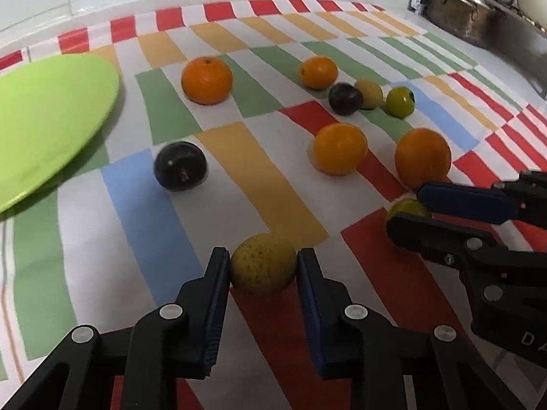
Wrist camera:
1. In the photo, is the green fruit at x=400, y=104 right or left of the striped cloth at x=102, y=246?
right
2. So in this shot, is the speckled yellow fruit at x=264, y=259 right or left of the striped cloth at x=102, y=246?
right
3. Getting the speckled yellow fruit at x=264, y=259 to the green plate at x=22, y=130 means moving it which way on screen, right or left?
left
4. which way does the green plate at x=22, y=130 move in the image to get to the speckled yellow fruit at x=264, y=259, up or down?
down
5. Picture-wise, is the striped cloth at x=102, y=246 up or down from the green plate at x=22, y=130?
down
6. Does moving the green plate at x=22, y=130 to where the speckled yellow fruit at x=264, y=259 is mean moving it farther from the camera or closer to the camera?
closer
